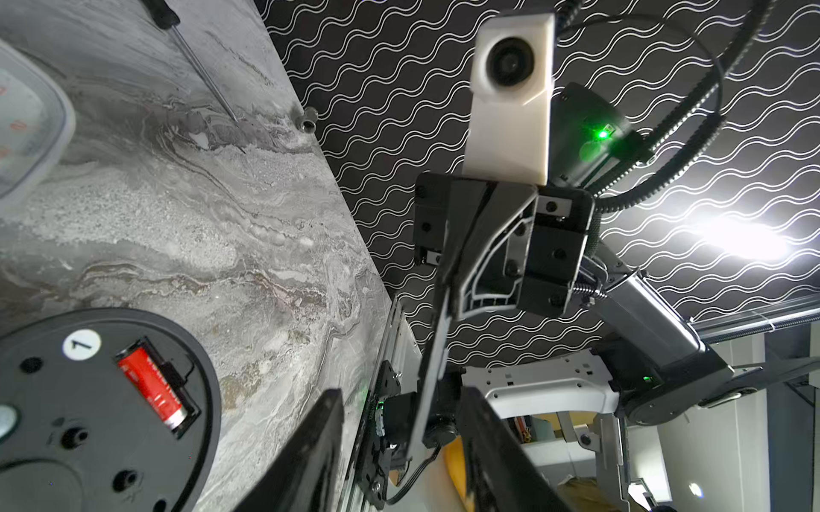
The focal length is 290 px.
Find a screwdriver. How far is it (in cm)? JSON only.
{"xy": [166, 18], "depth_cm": 29.8}
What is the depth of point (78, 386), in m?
0.130
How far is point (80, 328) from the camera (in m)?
0.136
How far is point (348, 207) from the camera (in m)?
0.671
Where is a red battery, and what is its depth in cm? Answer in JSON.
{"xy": [138, 365], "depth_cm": 15.4}
